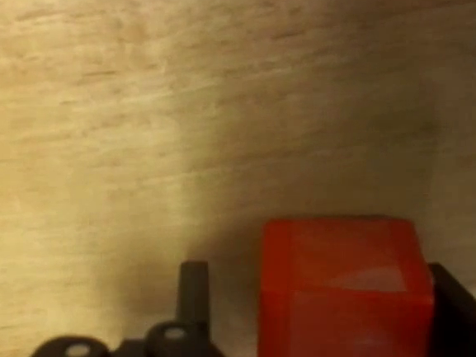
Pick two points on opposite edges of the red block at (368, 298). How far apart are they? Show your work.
Physical size ≈ 3.9 cm
Opposite edges: (259, 295), (432, 301)
Apparent size = √((432 - 259)² + (301 - 295)²) = 173 px
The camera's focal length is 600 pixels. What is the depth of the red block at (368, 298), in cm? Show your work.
Distance = focal length · physical size / apparent size = 600 · 3.9 / 173 = 13.5 cm
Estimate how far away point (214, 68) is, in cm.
15.4
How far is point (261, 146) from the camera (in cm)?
16.0
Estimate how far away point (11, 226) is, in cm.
17.4
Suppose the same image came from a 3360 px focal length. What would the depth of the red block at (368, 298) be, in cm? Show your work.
Distance = focal length · physical size / apparent size = 3360 · 3.9 / 173 = 75.7 cm
